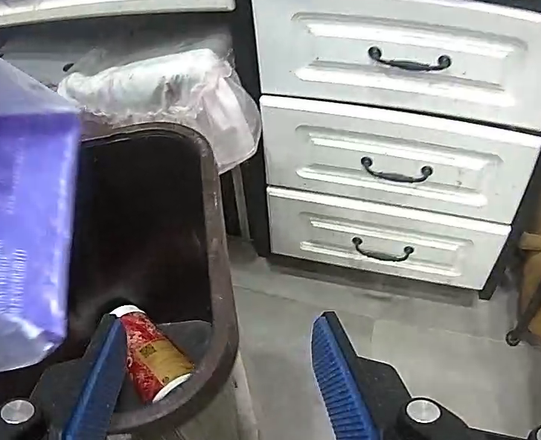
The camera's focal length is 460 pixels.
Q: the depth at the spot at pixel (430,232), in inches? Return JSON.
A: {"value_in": 30}
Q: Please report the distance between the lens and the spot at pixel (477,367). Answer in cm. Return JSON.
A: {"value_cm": 77}
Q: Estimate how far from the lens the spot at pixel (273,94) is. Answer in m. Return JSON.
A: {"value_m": 0.67}
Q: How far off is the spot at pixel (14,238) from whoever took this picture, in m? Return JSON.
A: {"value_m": 0.20}
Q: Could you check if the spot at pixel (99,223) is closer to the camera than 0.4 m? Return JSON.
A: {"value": false}
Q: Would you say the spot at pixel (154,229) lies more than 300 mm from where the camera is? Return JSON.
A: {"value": true}
